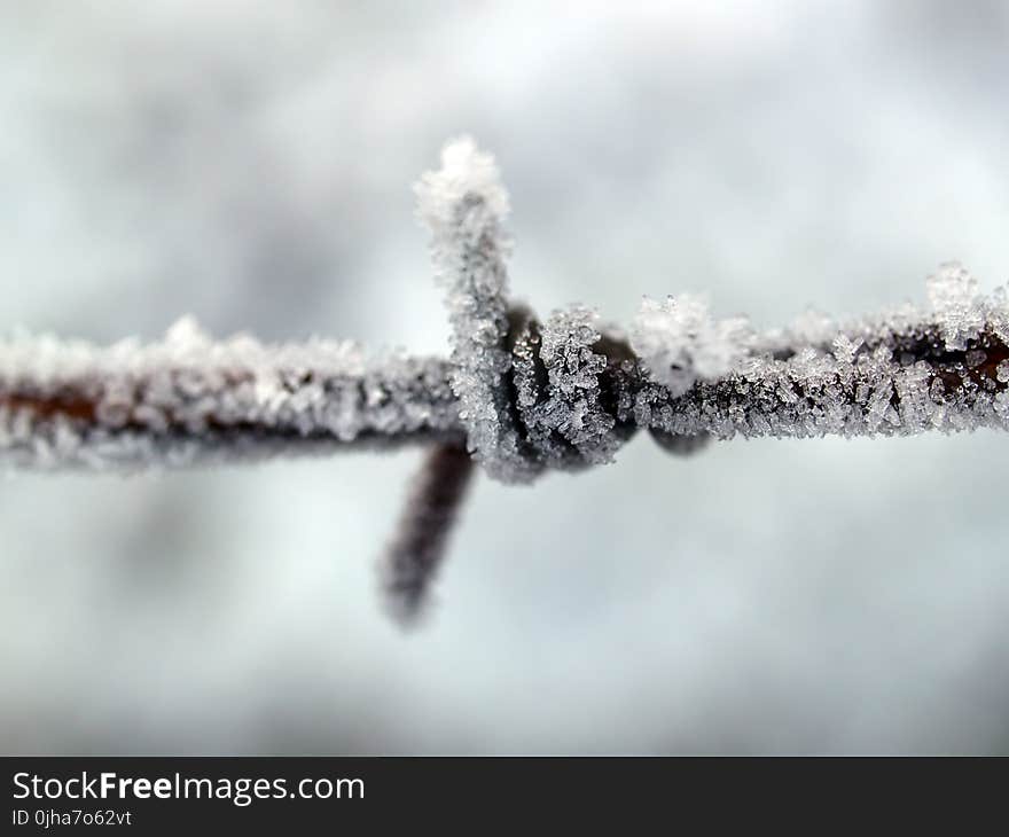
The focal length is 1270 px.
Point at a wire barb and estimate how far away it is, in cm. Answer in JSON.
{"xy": [423, 531], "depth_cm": 8.3}
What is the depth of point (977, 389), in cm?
6.2
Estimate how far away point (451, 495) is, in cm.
8.2
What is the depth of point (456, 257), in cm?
6.4
